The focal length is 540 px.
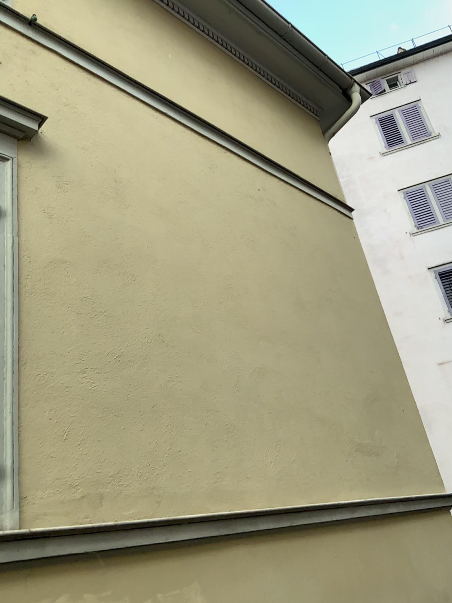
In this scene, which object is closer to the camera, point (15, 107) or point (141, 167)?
point (15, 107)

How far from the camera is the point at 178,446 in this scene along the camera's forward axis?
2728 millimetres

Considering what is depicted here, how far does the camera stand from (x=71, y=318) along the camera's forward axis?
260cm

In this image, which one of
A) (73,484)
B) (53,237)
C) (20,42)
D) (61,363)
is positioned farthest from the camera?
(20,42)

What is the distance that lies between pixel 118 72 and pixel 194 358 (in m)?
2.14

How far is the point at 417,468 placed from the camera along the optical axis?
4.41m

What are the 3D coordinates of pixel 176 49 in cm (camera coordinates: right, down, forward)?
(-43, -217, 462)

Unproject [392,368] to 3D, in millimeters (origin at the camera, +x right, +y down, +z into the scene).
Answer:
(1488, 598, 4793)

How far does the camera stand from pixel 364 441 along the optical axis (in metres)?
3.97

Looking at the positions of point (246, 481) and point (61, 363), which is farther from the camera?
point (246, 481)

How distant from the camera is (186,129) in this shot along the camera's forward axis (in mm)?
4129

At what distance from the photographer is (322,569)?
10.0 ft

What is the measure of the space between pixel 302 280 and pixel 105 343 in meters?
2.10

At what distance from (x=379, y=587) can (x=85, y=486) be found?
2.13m

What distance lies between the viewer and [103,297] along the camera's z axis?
279cm

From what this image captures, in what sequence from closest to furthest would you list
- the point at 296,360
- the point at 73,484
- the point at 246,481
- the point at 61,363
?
the point at 73,484 < the point at 61,363 < the point at 246,481 < the point at 296,360

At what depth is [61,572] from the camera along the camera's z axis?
6.70 ft

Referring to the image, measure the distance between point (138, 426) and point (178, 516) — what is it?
46 cm

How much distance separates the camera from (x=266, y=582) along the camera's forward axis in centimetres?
273

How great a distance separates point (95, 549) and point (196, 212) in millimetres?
2274

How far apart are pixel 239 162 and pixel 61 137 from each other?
178 cm

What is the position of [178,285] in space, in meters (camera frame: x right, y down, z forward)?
(-0.29, -0.10, 3.26)

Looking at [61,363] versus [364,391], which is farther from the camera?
[364,391]
